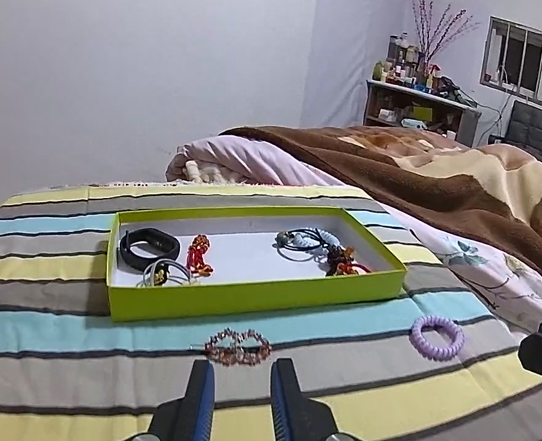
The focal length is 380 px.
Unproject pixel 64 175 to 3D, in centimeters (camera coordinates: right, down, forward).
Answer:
(-75.7, -18.8, 125.2)

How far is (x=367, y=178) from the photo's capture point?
83.2 centimetres

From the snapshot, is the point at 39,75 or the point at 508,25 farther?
the point at 508,25

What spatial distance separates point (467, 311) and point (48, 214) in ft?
1.71

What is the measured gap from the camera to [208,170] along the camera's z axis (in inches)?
33.11

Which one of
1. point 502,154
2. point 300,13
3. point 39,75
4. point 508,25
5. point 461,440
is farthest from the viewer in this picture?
point 508,25

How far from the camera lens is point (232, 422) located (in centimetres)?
21.1

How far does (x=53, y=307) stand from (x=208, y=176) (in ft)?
1.91

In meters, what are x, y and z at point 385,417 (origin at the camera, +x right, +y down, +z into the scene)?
(0.082, 0.133, 0.228)

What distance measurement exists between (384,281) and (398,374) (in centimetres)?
10.1

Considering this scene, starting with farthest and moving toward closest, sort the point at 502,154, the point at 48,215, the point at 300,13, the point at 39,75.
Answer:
the point at 300,13, the point at 39,75, the point at 502,154, the point at 48,215

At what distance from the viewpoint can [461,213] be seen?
2.537 ft

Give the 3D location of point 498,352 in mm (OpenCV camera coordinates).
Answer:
(220, 116, 298)

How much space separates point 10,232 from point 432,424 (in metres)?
0.48

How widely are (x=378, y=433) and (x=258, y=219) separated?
287 mm

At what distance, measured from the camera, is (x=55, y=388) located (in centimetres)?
20.6

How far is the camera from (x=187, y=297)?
0.29 metres

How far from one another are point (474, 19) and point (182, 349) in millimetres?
2921

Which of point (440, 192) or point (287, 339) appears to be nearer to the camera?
point (287, 339)

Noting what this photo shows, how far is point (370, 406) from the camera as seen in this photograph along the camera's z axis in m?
0.23

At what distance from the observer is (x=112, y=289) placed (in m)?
0.27

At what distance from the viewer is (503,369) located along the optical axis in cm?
27.8

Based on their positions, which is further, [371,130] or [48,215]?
[371,130]
